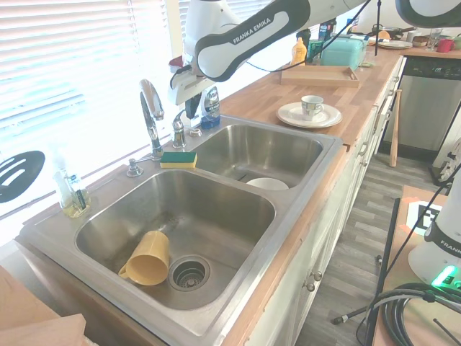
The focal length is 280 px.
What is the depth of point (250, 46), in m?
0.555
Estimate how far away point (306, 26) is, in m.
0.529
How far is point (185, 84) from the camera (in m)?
0.730
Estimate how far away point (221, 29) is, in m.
0.616
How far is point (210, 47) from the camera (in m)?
0.577
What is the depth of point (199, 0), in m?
0.615
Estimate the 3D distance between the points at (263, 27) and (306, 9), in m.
0.080
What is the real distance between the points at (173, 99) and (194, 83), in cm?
7.6
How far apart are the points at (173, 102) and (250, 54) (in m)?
0.264
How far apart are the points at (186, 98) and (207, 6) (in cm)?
23.4
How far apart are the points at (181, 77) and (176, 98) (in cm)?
5.3
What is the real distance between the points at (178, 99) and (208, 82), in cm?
12.9
